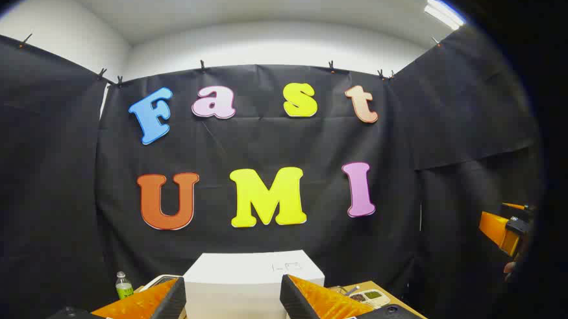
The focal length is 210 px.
| nearest pick (the surface at (128, 153), the surface at (278, 305)) | the surface at (278, 305) |
| range to the surface at (123, 190) | 0.714 m |
| lens-to-surface at (239, 200) distance | 0.844 m |
| the surface at (154, 204) depth (from camera) | 0.750 m |
